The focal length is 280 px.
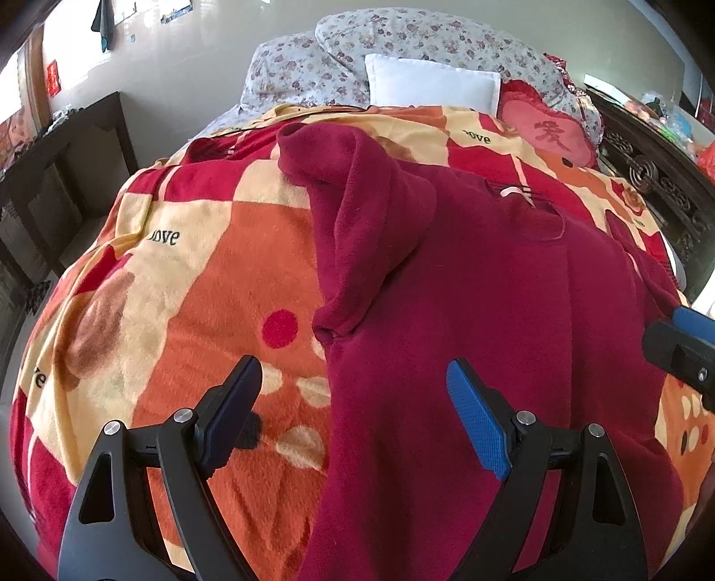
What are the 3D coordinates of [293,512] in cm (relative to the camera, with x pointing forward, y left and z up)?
(12.6, 3.6, -13.4)

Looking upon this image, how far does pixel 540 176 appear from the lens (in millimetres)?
366

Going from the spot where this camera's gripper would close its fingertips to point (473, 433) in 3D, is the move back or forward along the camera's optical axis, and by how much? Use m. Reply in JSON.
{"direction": "back", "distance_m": 0.049}

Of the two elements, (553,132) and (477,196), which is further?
(553,132)

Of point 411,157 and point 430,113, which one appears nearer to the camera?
point 411,157

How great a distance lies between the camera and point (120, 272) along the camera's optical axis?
20.5 centimetres

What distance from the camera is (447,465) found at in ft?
0.44

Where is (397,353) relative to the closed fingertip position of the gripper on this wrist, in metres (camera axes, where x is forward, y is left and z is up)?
(0.043, -0.028, -0.005)

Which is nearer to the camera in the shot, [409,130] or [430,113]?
[409,130]

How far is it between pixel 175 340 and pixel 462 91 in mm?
840

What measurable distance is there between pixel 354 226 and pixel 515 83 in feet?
3.10

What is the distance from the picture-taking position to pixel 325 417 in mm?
167

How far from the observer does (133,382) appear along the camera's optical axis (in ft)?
0.52

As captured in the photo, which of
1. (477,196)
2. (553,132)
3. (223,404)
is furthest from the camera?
(553,132)

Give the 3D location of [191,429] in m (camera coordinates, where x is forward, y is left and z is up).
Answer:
(0.065, 0.049, -0.041)

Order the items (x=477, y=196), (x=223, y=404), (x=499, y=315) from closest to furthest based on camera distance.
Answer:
(x=223, y=404), (x=499, y=315), (x=477, y=196)

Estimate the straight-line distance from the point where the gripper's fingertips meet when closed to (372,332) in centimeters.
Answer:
5.1

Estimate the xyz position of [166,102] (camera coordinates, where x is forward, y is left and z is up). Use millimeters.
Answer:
(906, 956, 970)

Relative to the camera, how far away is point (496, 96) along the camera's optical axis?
59.4 centimetres

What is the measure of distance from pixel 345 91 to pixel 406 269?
0.74 meters

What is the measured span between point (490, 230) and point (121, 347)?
329mm

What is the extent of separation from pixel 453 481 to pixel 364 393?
81 millimetres

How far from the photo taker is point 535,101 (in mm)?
600

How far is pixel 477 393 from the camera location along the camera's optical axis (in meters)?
0.09

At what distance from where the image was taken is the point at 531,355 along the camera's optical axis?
161mm

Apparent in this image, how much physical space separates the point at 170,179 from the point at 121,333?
216mm

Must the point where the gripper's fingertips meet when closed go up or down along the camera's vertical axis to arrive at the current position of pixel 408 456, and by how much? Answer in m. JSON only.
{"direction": "down", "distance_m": 0.063}
